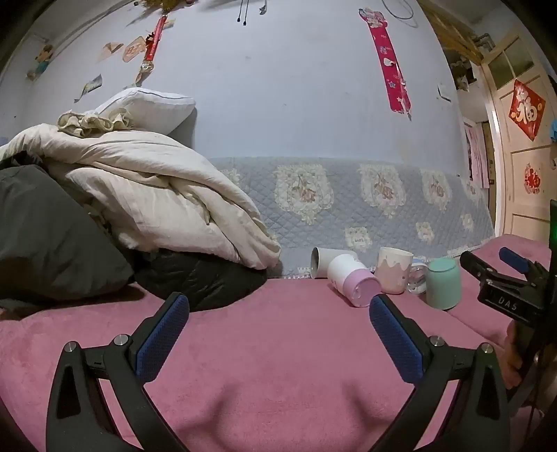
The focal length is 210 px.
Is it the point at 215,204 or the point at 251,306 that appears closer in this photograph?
the point at 251,306

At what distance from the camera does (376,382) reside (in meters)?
0.160

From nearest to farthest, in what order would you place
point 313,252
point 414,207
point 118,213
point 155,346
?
point 155,346, point 118,213, point 313,252, point 414,207

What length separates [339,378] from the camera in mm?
176

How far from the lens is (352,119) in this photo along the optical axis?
0.740 m

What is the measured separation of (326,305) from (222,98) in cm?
80.9

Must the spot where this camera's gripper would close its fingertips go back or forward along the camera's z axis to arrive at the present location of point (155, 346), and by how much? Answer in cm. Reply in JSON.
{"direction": "back", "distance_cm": 6.3}

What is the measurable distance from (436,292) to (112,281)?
600 mm

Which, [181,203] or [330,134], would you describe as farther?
[330,134]

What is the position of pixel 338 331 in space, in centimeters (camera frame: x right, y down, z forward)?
(8.8, 14.0, 27.0)

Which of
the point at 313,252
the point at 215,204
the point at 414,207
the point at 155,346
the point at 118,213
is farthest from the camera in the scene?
the point at 414,207

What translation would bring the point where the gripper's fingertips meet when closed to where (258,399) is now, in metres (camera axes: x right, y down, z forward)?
(-0.016, 0.115, 0.018)

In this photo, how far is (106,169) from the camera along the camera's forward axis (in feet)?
0.950

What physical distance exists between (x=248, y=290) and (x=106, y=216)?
0.321 m

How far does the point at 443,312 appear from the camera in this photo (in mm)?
311

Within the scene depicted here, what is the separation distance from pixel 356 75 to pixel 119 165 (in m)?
0.948

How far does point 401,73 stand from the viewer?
703 mm

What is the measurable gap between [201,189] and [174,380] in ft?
1.085

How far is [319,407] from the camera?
0.138m

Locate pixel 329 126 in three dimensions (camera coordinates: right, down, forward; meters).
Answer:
(0.205, -0.411, 0.743)

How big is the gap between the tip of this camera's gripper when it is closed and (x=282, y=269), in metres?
0.453

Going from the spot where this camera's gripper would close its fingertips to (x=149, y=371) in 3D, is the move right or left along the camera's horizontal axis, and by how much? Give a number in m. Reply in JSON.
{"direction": "left", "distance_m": 0.049}

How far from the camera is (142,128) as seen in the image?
0.448 meters

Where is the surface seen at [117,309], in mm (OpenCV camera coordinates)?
(-247, 120, 249)

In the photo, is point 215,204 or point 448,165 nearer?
point 215,204

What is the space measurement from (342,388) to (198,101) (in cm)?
95.5

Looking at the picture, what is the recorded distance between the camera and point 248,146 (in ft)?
2.447
